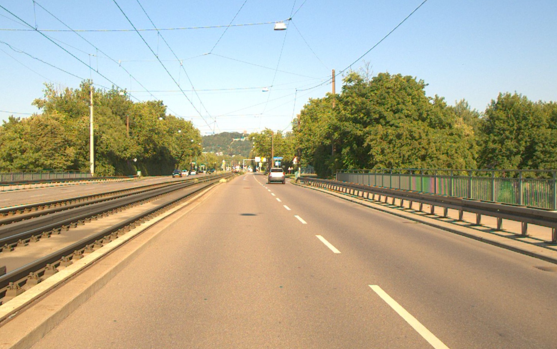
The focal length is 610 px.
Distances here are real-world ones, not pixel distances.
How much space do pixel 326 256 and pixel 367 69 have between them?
53780 millimetres

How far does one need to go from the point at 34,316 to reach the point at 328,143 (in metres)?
69.1

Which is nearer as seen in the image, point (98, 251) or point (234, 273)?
point (234, 273)

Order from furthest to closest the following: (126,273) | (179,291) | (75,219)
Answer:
1. (75,219)
2. (126,273)
3. (179,291)

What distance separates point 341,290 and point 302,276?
96cm

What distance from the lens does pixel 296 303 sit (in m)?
7.04

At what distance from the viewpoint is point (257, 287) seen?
787 centimetres

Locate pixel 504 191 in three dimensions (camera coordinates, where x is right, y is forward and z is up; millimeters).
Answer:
(8307, 22896, -580)

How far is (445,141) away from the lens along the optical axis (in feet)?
186

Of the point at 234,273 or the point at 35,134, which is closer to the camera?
the point at 234,273

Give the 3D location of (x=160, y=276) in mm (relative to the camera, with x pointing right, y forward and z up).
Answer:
(-1641, 8501, -1356)

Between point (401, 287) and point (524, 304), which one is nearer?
point (524, 304)

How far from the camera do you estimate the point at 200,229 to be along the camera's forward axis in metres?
14.7

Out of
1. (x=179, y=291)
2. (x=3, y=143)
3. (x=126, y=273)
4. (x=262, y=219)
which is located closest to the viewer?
(x=179, y=291)

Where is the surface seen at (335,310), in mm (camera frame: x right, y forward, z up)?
(629, 6799, -1421)

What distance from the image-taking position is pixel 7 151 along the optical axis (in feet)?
241

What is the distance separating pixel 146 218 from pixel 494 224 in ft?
30.8

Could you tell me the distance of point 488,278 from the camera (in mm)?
8889

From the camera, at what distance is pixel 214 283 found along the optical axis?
810 centimetres

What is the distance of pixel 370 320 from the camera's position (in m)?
6.28

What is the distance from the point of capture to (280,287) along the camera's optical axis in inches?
315

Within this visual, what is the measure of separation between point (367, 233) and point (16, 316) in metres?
9.86

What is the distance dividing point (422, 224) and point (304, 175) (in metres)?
43.0
